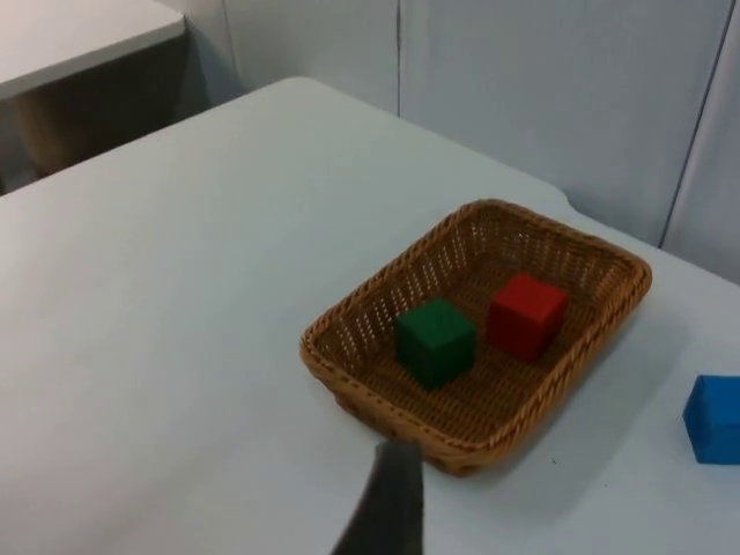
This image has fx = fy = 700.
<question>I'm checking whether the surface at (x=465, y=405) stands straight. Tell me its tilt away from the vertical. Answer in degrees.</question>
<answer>~90 degrees</answer>
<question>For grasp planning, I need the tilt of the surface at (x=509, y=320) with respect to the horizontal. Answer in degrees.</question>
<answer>~87 degrees</answer>
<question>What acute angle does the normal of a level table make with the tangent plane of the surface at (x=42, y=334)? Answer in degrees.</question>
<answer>~90 degrees</answer>
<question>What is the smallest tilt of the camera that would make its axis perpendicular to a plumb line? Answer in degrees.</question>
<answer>~40 degrees</answer>
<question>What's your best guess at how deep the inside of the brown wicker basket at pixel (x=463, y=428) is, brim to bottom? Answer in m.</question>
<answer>~0.056 m</answer>
